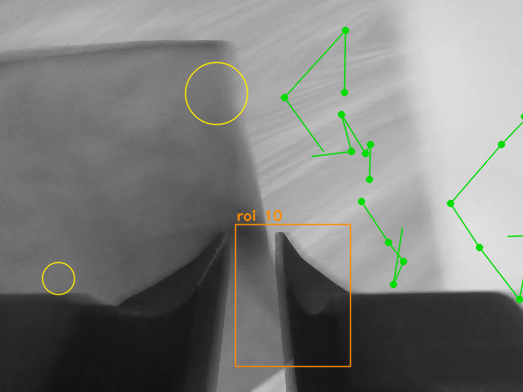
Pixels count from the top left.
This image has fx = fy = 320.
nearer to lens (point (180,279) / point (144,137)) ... point (180,279)
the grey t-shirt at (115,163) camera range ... 0.147 m
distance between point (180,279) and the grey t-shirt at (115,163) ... 0.081 m
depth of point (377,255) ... 0.254 m
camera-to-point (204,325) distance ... 0.088 m
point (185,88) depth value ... 0.157 m
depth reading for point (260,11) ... 0.172 m
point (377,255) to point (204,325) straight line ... 0.198 m
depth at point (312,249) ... 0.221 m
